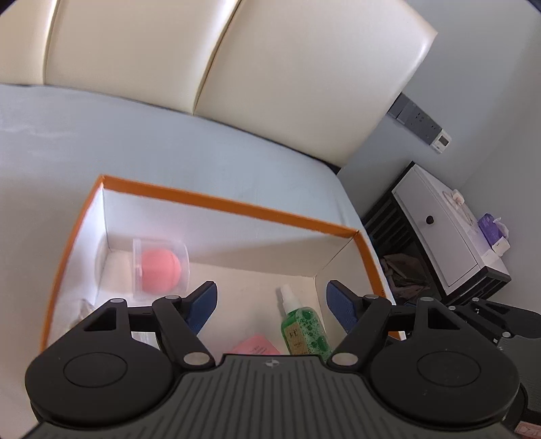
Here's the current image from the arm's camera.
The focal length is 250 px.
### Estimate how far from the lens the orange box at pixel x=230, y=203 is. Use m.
~0.253 m.

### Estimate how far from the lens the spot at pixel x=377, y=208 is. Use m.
~1.000 m.

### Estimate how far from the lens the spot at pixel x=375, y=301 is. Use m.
~0.097 m.

